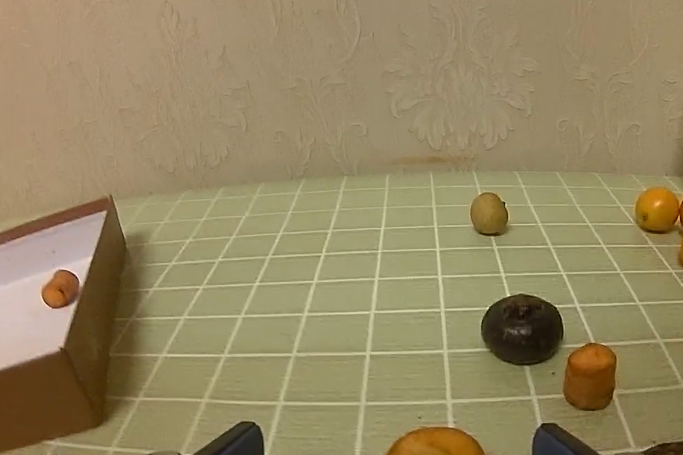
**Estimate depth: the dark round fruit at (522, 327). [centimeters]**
23.0

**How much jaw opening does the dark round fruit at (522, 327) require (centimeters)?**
3.9

